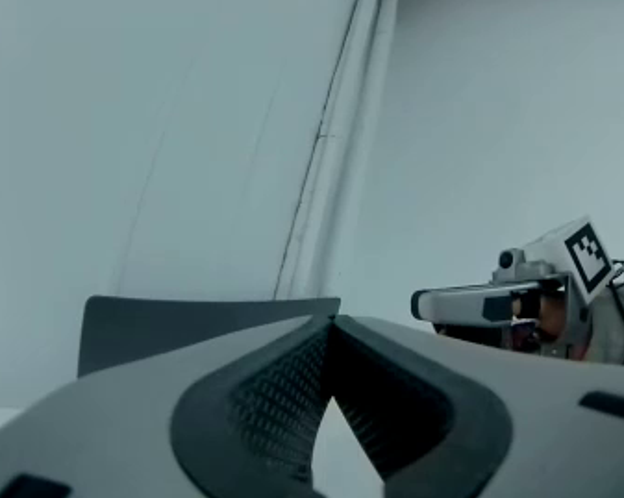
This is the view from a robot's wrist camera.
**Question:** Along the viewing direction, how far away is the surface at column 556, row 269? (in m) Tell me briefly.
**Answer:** The camera sees the surface at column 556, row 269 at a depth of 0.203 metres.

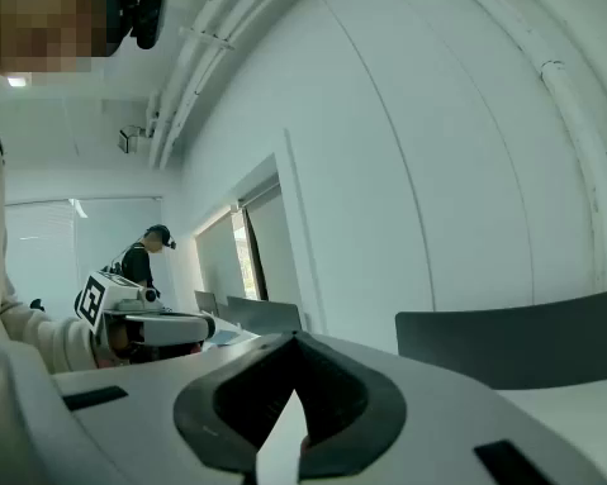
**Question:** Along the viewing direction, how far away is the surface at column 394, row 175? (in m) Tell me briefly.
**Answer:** The camera sees the surface at column 394, row 175 at a depth of 0.592 metres.

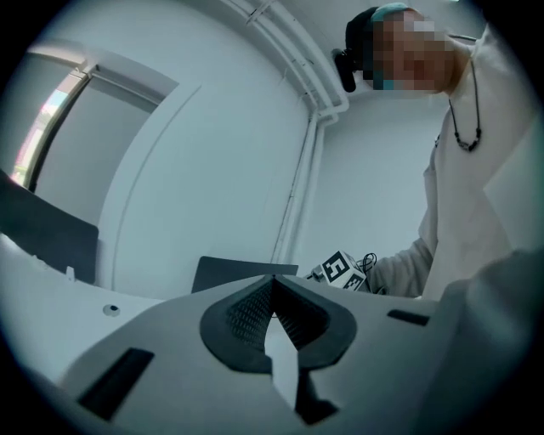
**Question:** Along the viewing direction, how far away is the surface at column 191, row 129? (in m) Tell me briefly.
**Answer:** The camera sees the surface at column 191, row 129 at a depth of 0.530 metres.

